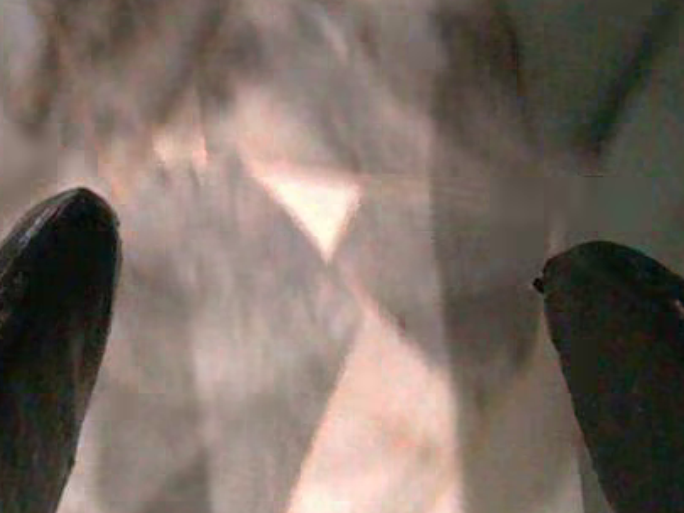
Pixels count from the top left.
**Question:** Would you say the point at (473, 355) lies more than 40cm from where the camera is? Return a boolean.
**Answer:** True

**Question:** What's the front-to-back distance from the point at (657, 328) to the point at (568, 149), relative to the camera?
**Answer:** 66.5cm

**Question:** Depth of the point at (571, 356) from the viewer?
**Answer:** 10.1cm

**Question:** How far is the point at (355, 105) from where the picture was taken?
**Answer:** 82.6cm

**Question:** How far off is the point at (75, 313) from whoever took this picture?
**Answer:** 8.0cm

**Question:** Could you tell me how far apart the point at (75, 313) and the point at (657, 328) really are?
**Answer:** 6.7cm

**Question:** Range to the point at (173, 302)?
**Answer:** 70.4cm

